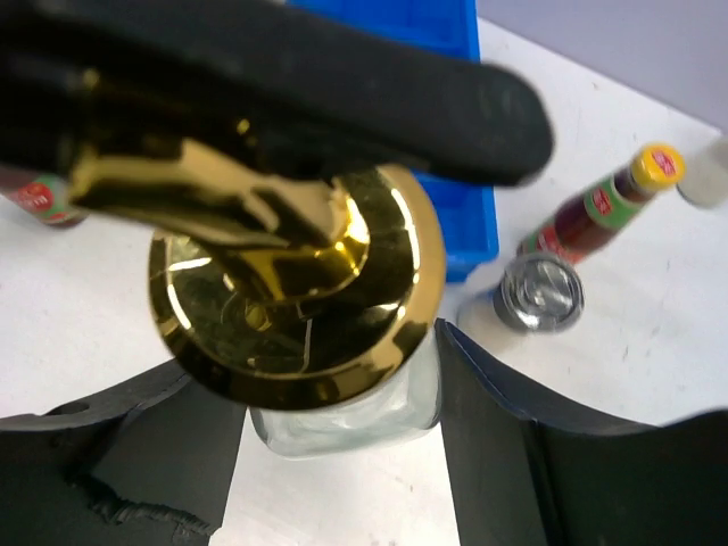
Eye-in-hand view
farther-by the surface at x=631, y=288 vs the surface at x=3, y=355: 2.8 inches
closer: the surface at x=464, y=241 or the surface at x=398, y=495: the surface at x=398, y=495
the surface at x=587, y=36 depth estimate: 21.1 inches
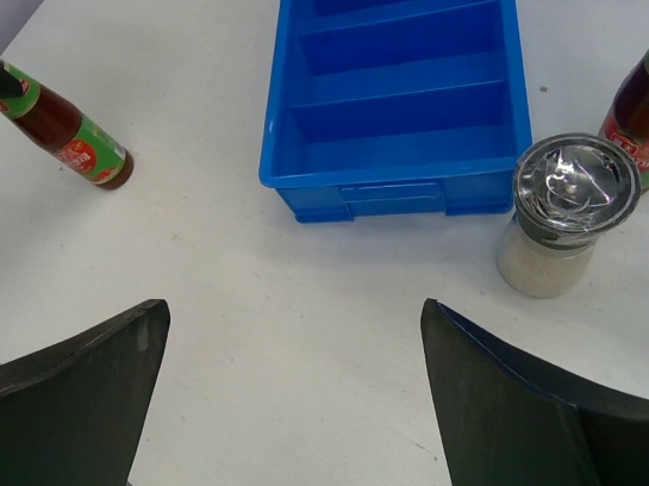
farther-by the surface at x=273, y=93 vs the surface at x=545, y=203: 5.6 inches
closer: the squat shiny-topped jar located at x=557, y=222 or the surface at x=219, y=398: the squat shiny-topped jar located at x=557, y=222
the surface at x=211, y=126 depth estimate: 20.2 inches
